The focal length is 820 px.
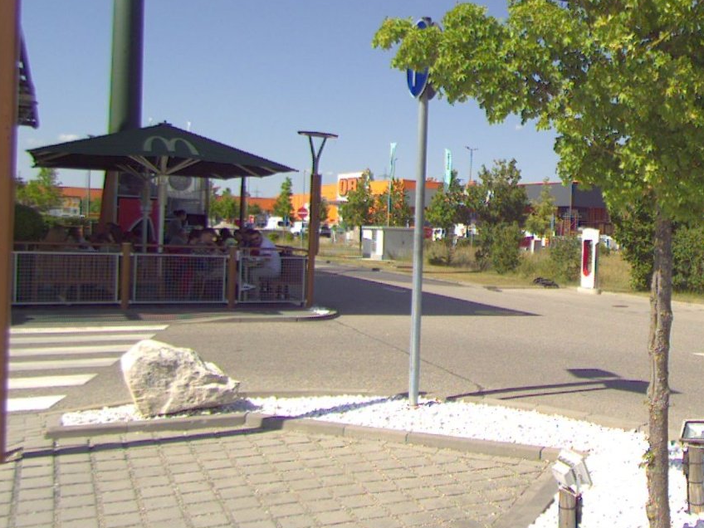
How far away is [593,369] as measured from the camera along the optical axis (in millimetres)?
8358

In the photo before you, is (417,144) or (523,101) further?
(417,144)

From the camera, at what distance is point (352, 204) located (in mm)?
54800

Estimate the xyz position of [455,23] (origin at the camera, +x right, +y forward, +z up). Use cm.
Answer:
(48, 376, 107)

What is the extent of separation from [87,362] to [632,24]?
7.32m

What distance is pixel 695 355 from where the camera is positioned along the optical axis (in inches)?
381

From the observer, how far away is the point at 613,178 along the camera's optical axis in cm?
370

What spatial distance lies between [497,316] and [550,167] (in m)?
10.6

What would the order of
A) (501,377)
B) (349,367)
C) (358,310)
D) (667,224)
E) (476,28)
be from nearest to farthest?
(667,224) → (476,28) → (501,377) → (349,367) → (358,310)

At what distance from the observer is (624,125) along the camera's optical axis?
3.29 meters

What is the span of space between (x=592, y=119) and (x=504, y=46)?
543mm

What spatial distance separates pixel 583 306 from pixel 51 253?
9935 millimetres

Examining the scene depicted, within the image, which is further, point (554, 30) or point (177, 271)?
point (177, 271)

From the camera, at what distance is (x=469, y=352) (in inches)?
377

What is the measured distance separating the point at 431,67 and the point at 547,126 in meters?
0.60

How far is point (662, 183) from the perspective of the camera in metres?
3.07

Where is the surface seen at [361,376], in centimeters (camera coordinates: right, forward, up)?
(11, 797, -102)

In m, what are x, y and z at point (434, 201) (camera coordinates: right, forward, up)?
(7.46, 74.03, 5.43)

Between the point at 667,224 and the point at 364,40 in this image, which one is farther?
the point at 364,40

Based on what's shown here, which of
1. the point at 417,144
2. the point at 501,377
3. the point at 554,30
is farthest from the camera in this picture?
the point at 501,377

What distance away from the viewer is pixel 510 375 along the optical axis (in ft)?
26.2

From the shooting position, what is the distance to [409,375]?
7.81m

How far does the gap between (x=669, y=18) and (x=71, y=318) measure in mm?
10995
